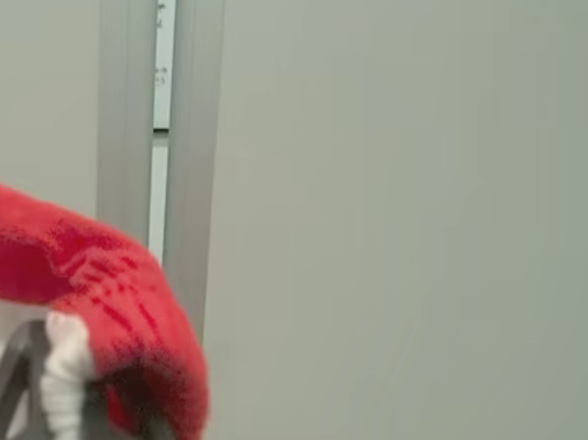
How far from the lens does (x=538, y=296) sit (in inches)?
19.32

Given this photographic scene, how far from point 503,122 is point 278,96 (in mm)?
121

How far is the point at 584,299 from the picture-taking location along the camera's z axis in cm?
49.6

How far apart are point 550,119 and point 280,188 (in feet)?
0.48

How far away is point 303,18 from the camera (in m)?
0.46

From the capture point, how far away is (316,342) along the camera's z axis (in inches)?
18.97

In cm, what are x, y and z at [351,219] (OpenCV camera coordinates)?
(3.1, 0.1, 47.3)

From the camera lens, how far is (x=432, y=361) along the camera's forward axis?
1.598 feet

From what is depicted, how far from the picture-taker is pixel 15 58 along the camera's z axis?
0.45 meters

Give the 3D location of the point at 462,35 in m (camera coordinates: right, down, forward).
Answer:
(0.087, -0.099, 0.469)

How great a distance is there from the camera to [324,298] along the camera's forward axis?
0.48 m

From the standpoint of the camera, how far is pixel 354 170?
0.47 metres

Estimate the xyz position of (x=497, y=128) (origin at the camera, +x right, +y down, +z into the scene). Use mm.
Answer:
(106, -49, 476)

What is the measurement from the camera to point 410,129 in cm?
47.1
